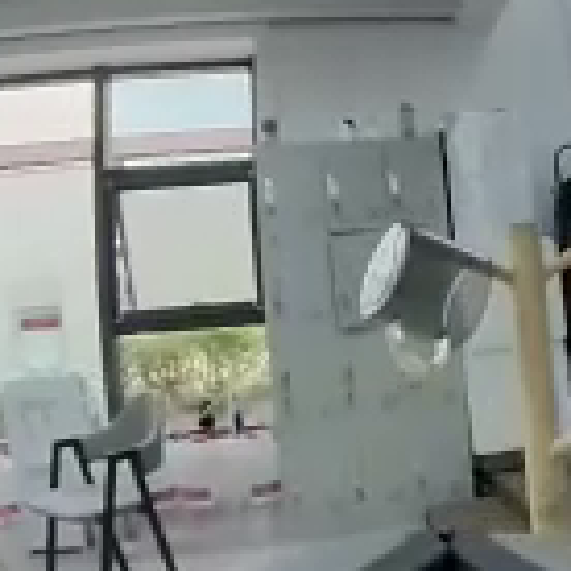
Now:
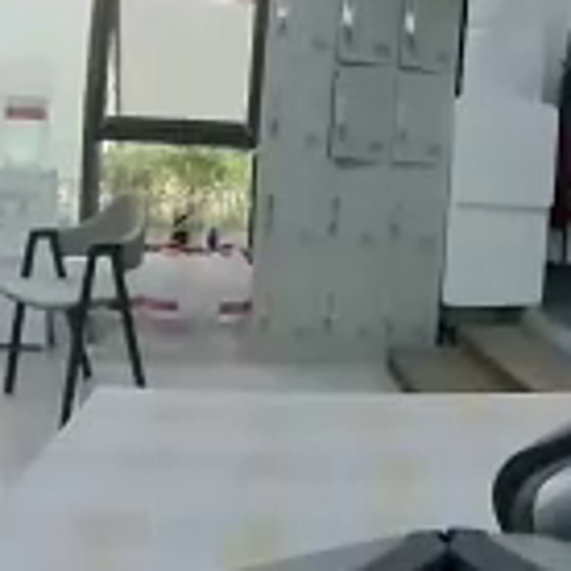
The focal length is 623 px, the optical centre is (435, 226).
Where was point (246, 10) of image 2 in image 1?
[240, 192]
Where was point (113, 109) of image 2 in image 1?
[127, 304]
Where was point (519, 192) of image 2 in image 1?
[529, 329]
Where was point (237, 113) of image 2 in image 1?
[246, 292]
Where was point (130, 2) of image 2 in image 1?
[129, 199]
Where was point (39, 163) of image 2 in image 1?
[59, 368]
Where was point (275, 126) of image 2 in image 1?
[279, 304]
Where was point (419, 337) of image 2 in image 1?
[456, 491]
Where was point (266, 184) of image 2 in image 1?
[280, 361]
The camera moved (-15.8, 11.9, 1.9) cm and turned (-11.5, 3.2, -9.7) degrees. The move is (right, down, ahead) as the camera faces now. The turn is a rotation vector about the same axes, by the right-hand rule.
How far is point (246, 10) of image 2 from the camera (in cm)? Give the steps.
Same point in image 1: (240, 192)
Lens distortion: too large to triangulate
Depth by eye ≈ 334.8 cm
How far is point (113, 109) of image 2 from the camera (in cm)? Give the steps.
Same point in image 1: (127, 304)
Lens distortion: too large to triangulate
Depth by eye ≈ 322.3 cm
